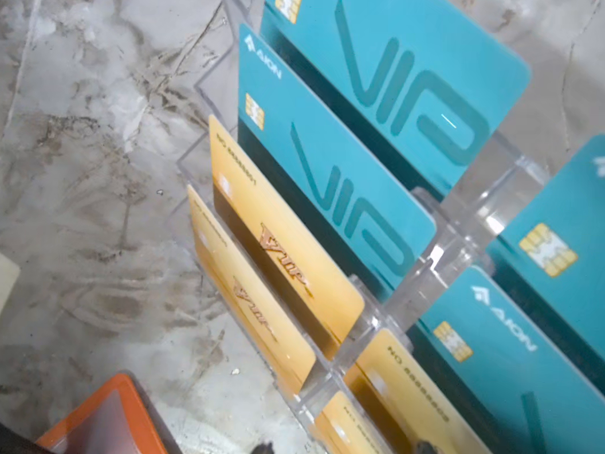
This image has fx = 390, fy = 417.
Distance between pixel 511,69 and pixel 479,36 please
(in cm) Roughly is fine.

1 cm

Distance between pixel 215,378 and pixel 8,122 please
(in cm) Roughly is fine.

21 cm

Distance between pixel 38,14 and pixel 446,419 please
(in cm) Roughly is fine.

35 cm

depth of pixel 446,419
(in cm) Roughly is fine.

10 cm

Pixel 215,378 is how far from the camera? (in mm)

191 mm

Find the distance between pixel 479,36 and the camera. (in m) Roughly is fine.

0.08 m

